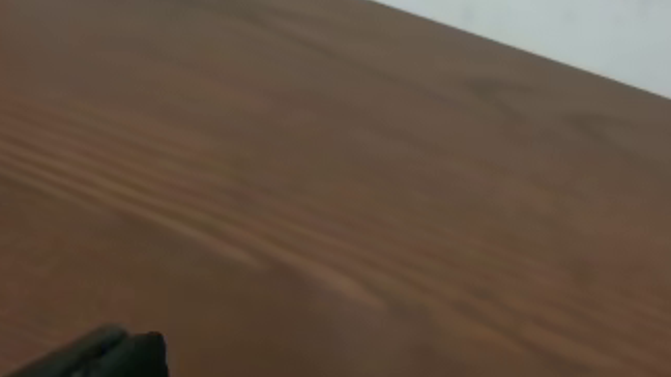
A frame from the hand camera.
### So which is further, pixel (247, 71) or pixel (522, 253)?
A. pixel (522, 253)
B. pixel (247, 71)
B

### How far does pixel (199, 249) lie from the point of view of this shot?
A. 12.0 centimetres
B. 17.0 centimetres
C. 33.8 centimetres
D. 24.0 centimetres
C

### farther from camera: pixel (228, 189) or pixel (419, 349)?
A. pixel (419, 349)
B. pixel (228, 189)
B

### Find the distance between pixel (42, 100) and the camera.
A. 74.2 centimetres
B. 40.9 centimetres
B

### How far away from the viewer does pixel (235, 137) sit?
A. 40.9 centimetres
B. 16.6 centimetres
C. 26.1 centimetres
A

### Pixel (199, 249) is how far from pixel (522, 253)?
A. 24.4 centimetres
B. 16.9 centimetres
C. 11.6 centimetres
B

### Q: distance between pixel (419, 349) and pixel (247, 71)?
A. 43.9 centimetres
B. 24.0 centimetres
B

